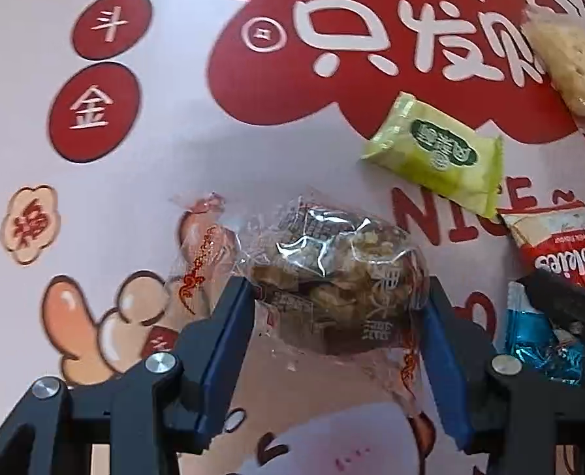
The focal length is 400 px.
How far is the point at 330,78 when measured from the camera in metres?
0.206

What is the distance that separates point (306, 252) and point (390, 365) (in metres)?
0.078

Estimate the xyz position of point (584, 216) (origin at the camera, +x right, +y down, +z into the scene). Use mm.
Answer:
(154, -7, 173)

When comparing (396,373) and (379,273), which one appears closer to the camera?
(379,273)

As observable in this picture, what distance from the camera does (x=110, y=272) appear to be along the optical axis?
163 millimetres

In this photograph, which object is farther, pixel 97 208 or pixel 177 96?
pixel 177 96

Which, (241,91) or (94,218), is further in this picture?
(241,91)

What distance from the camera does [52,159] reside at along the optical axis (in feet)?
0.575

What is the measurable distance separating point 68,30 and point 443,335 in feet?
0.851

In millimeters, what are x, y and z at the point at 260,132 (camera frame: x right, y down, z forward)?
(-16, -51, 191)

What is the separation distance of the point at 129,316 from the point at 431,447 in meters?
0.140

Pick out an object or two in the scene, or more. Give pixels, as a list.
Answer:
- clear-wrapped nut brittle packet (330, 266)

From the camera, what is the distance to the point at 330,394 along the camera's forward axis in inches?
6.18

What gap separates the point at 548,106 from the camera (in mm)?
221

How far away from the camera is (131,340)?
0.155 meters

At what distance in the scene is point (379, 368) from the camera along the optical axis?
0.532 ft

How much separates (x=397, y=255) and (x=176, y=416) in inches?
2.89

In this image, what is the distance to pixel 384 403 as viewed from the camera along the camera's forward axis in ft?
0.517
